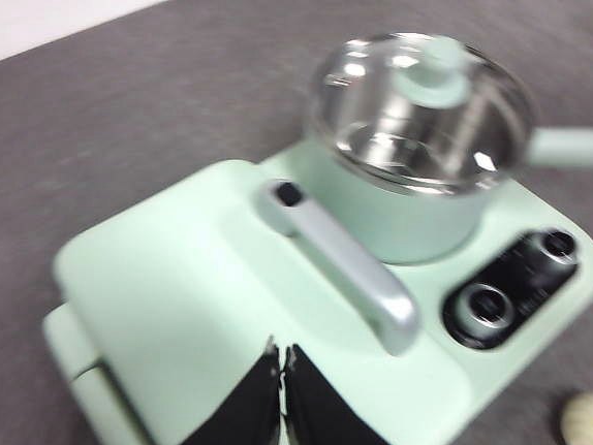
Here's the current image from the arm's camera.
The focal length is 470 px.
[INFO] Vertical TCP aim correction toward the shell bun at (588,427) (wrist cam): down
[INFO] fingertip distance (the flat grill plate at (205,299)): 18.9 cm
[INFO] lateral move to align with the steamer at (410,221): 8.5 cm right
[INFO] the shell bun at (588,427) lateral side vs the fingertips: right
